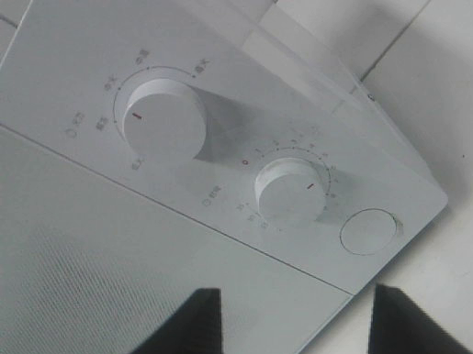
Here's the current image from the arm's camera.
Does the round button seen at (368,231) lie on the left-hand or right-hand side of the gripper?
Right
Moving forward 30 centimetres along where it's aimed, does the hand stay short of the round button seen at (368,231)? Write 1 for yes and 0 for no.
0
